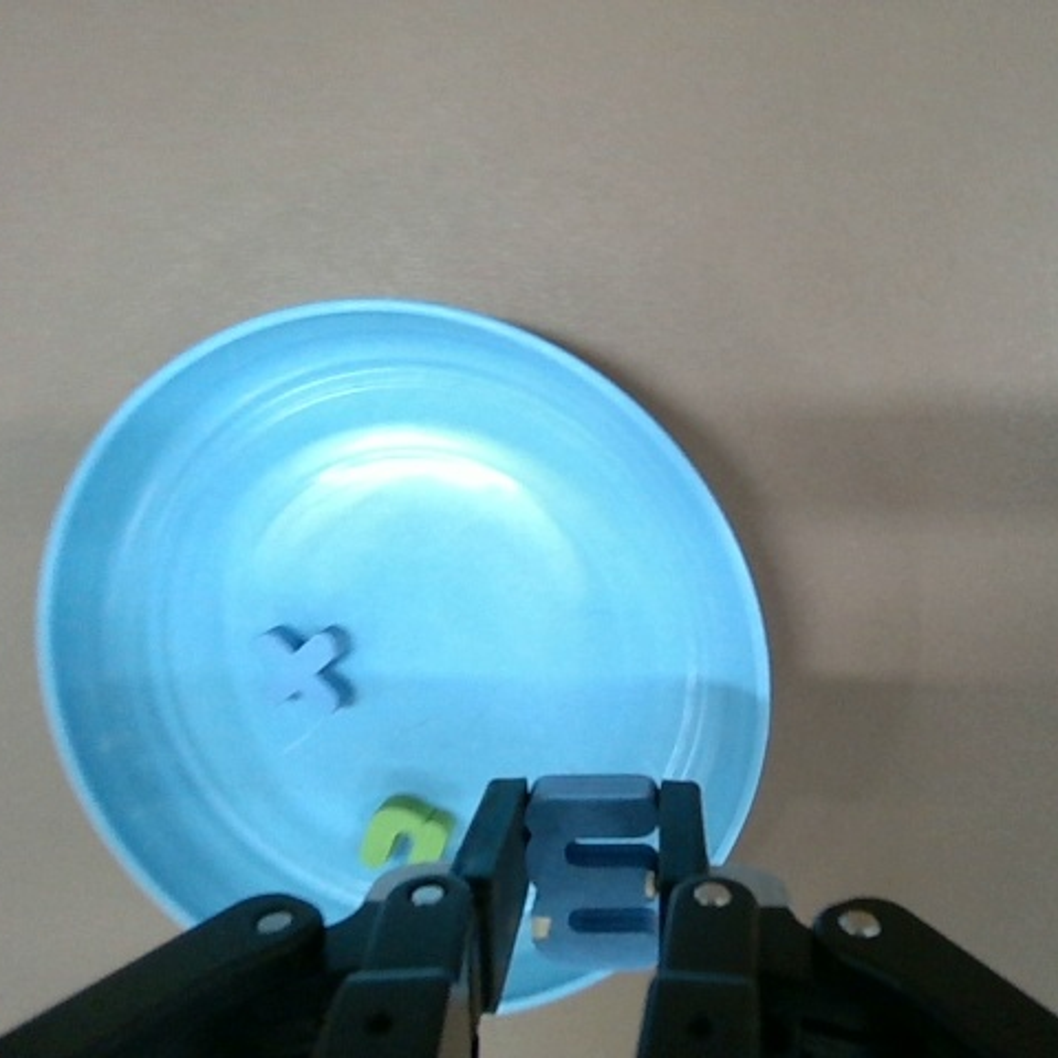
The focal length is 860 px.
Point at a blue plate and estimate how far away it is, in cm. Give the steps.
Position in the image: (380, 556)
Opposite edges: (41, 657), (737, 546)
Size in the image = √((737 − 41)² + (657 − 546)²) = 705 px
Physical size ≈ 19.2 cm
Depth = focal length × physical size / size in the image = 860 × 19.2 / 705 = 23.4 cm
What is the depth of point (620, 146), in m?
0.221
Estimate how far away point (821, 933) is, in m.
0.109
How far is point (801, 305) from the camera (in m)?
0.224
